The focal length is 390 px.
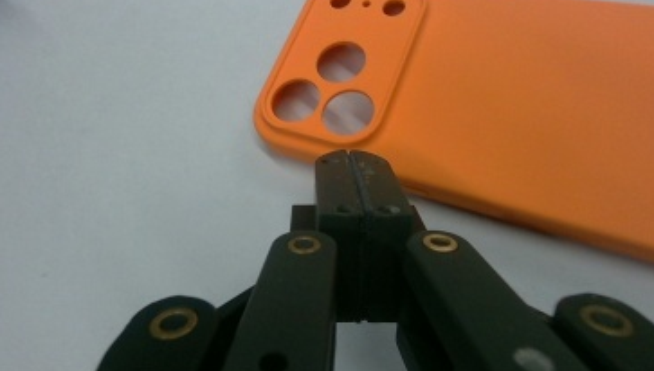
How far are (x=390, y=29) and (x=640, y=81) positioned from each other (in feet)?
0.246

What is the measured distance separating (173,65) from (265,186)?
2.95 inches

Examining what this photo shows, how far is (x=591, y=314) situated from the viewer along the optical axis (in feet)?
0.202

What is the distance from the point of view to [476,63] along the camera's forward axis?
125 millimetres

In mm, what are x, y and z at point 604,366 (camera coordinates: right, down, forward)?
(38, 25, 54)

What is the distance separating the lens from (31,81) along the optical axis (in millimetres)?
184

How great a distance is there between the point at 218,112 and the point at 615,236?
0.131 meters

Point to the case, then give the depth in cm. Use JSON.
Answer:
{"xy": [552, 112], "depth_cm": 11.4}

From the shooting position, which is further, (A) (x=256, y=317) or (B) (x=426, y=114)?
(B) (x=426, y=114)

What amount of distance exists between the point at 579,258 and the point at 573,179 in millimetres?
21

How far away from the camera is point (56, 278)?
13.8cm

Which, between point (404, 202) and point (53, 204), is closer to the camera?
point (404, 202)

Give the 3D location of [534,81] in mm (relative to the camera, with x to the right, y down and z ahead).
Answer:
(62, -31, 119)

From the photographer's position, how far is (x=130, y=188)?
0.146 metres

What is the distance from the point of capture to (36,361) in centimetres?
12.8

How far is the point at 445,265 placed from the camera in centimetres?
7.0

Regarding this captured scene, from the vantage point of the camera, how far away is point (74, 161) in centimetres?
15.8

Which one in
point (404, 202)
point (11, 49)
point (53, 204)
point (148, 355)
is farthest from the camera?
point (11, 49)
